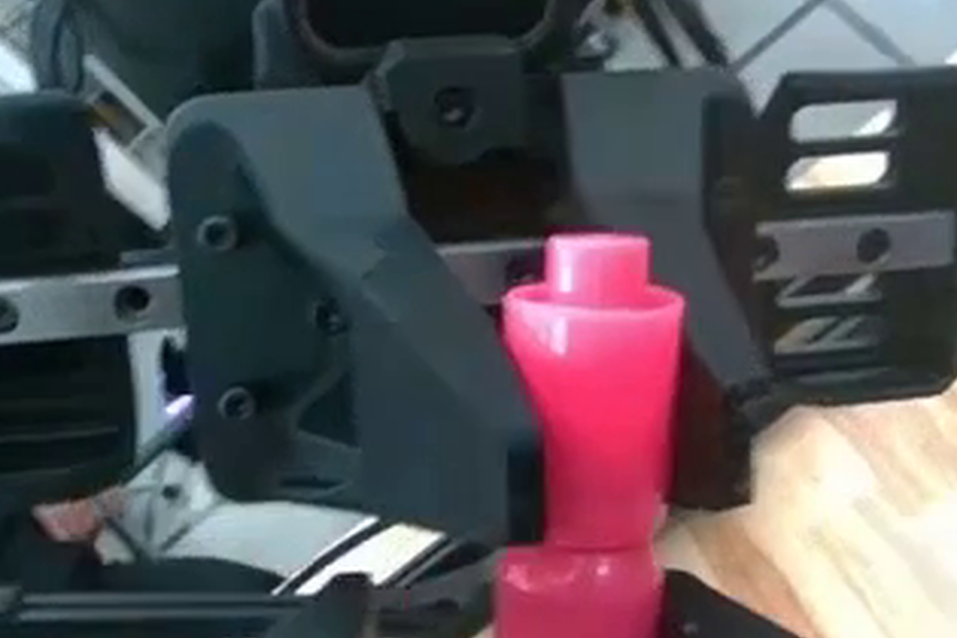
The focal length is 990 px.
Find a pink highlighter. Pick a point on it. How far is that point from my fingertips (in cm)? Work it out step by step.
Where the fingertips would meet: pixel (511, 603), depth ≈ 10.9 cm
Pink highlighter: pixel (587, 323), depth ≈ 8.5 cm
Forward = object depth − fingertip depth = 8.5 − 10.9 = -2.4 cm
Right of the fingertips ≈ 0.4 cm
Down from the fingertips ≈ -2.8 cm
Distance = √(forward² + right² + down²) = √((-2.4)² + 0.4² + (-2.8)²) = 3.7 cm
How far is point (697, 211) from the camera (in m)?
0.128
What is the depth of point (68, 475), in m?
0.158
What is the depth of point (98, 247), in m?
0.157
